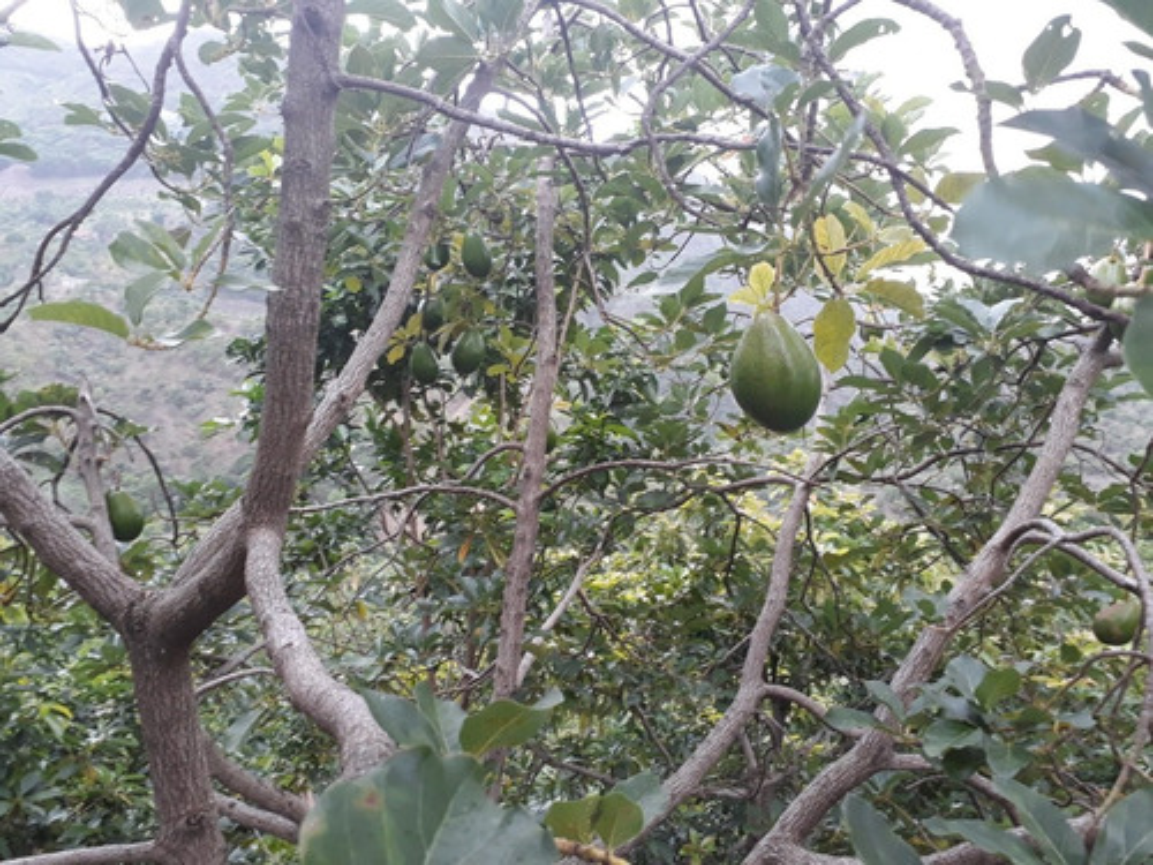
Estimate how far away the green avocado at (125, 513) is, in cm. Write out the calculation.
Edges: (116, 490), (130, 542)
Physical size ≈ 8.7 cm
Size in the image = √((130 − 116)² + (542 − 490)²) = 54 px
Focal length ≈ 900 px
Depth = focal length × physical size ÷ size in the image = 900 × 8.7 ÷ 54 = 145.0 cm
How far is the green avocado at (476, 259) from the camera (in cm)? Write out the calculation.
Edges: (472, 234), (480, 279)
Physical size ≈ 8.9 cm
Size in the image = √((480 − 472)² + (279 − 234)²) = 46 px
Depth = focal length × physical size ÷ size in the image = 900 × 8.9 ÷ 46 = 174.1 cm
